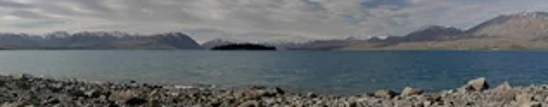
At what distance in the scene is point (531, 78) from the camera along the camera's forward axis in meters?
74.6

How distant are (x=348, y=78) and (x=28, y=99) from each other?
48.9 m

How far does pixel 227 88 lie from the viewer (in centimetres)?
4991

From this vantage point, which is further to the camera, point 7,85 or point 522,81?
point 522,81

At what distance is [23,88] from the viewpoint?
30680mm

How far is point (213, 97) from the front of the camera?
117ft

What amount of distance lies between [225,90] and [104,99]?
691 inches

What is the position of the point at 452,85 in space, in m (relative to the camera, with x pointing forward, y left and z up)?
(59.16, -18.09, -3.28)

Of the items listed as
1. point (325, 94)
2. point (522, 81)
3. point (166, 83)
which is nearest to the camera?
point (325, 94)

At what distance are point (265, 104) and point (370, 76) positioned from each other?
149 feet

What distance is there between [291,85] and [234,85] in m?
5.82

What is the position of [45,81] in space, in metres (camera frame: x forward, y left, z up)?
(44.62, 19.72, -2.50)

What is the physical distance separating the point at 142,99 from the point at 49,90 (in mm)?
7275

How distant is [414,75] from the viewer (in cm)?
8029

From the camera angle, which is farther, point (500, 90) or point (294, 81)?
point (294, 81)

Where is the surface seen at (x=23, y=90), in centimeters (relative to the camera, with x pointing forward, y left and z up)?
(2947, 1438, -216)

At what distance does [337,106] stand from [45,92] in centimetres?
1705

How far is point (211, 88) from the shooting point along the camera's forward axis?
158 feet

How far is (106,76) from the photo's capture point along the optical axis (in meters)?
67.7

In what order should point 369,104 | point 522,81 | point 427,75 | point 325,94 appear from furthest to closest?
point 427,75
point 522,81
point 325,94
point 369,104

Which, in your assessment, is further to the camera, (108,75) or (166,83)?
(108,75)

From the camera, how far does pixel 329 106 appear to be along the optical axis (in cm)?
2839

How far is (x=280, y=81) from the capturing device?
61.9 metres
